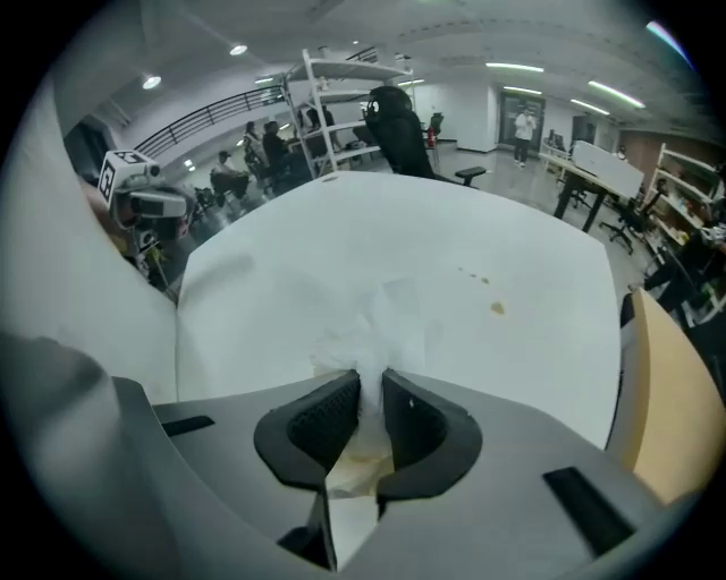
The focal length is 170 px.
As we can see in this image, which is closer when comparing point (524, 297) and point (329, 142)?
point (524, 297)

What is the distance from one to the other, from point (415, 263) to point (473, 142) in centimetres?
634.7

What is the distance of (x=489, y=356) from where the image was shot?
11.1 centimetres

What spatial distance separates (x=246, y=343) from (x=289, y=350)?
0.197 feet

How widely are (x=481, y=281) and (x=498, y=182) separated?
3.53 metres

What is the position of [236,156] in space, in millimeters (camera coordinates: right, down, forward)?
(-2778, -2713, 2465)

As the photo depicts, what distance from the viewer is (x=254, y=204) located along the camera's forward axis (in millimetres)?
2487

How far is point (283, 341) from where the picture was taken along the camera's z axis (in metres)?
0.15

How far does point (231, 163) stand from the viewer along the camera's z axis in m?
2.56

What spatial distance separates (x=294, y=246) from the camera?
26.5cm

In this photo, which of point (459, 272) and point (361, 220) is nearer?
point (459, 272)

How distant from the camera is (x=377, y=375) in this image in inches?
4.19

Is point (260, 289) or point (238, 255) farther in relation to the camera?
point (238, 255)

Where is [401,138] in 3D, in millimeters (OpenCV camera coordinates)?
(151, -757, 699)

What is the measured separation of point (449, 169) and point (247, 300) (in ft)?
13.43

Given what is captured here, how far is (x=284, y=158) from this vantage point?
2.60m

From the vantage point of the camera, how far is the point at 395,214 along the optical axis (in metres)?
0.27

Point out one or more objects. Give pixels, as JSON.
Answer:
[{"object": "crumpled white tissue", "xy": [374, 318]}]
